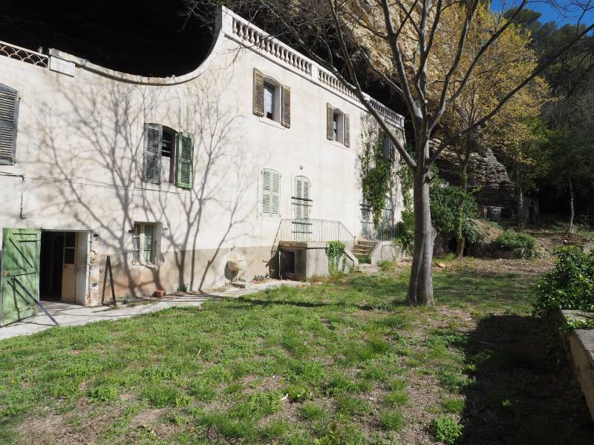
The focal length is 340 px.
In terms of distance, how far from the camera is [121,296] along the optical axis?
8.32 meters

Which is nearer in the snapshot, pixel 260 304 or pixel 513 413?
pixel 513 413

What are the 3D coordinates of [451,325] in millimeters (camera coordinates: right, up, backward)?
(2704, -1805, -6023)

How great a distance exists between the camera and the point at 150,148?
877 centimetres

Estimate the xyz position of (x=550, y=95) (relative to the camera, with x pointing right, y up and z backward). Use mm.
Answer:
(15155, 7611, -20516)

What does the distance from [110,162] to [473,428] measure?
8.43 meters

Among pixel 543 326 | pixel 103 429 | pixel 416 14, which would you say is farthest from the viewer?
pixel 416 14

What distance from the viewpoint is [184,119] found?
945cm

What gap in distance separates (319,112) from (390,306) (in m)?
9.20

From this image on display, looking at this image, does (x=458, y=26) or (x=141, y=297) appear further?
(x=458, y=26)

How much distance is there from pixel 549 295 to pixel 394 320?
2403 mm

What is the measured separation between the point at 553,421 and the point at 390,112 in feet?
56.9

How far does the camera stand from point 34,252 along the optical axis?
6969 millimetres

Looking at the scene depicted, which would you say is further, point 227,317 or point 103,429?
point 227,317

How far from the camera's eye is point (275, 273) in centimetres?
1193

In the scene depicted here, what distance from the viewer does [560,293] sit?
440cm

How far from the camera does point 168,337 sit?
18.1 feet

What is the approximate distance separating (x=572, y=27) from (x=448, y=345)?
26718 mm

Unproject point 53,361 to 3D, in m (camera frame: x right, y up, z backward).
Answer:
(-3.25, -1.86, -4.59)

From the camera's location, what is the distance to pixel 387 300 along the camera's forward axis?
7898 mm

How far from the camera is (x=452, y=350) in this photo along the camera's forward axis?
4973mm

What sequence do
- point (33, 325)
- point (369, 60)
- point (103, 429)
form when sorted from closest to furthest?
1. point (103, 429)
2. point (33, 325)
3. point (369, 60)

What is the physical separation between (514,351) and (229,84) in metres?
9.79
